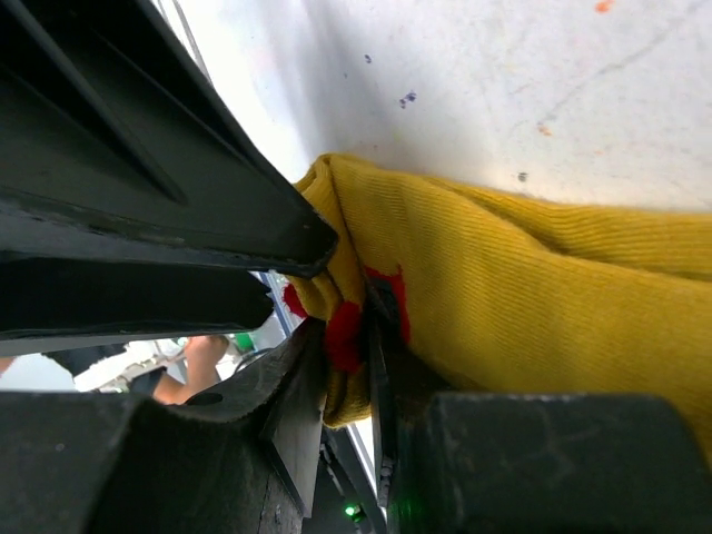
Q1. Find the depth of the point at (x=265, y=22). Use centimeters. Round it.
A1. around 14 centimeters

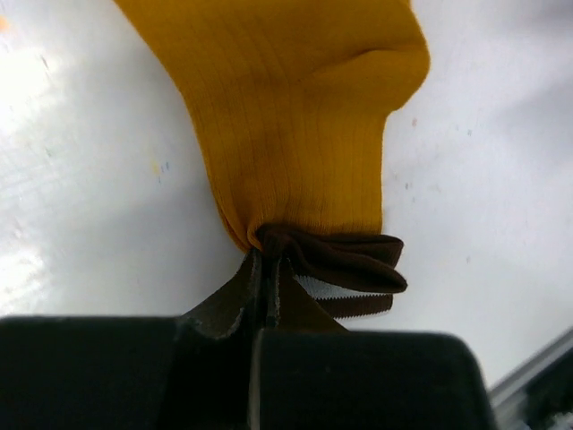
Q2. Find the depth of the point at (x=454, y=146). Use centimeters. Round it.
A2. around 18 centimeters

